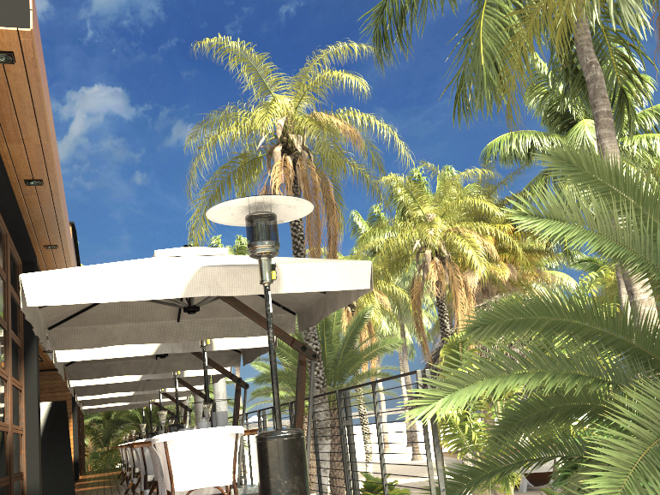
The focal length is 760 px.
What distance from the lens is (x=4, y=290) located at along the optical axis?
7100 mm

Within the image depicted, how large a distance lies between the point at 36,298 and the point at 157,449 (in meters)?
1.28

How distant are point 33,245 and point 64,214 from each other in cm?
109

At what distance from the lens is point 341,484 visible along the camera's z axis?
68.3ft

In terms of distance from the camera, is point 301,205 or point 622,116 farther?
point 622,116

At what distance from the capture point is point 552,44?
15612 millimetres

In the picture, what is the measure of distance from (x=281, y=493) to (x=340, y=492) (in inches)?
674

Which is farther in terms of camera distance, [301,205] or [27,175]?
[27,175]

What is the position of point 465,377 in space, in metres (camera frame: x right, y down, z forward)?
(0.83, 0.79, 4.60)

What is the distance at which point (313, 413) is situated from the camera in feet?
23.0

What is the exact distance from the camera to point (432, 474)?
177 inches

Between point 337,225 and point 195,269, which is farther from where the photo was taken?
point 337,225

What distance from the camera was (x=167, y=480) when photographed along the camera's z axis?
5.06m

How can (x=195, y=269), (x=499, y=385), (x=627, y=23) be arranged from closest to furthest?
(x=499, y=385) → (x=195, y=269) → (x=627, y=23)

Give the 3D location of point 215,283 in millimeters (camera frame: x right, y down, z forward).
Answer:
(-784, 252, 5268)

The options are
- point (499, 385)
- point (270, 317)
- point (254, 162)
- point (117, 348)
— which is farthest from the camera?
point (254, 162)

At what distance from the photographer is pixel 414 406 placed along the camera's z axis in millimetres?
24239

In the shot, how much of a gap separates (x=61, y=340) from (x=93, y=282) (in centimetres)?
241

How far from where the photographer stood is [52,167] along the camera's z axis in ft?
20.5

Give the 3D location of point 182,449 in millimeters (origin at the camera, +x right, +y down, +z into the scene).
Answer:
(-963, 1319, 4985)

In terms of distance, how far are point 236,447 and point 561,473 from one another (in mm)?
6862

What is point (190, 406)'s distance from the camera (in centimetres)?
3584

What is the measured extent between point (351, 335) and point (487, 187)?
14.5 m
